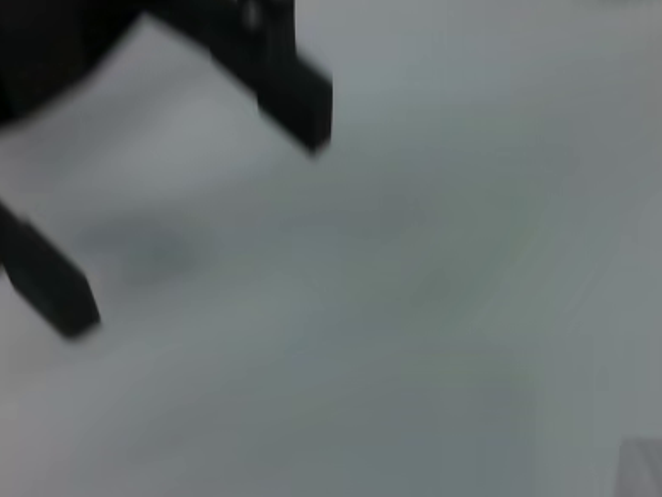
### Has pixel (459, 491) got more than 0.68 metres of space between it and the camera?
No.

### Estimate how far from the lens pixel (394, 383) is.
0.314 metres.

### Is pixel (14, 163) at less than 0.7 metres from the camera?
Yes.

### How far is pixel (608, 492) from me, looking through this camera?
0.285 metres.

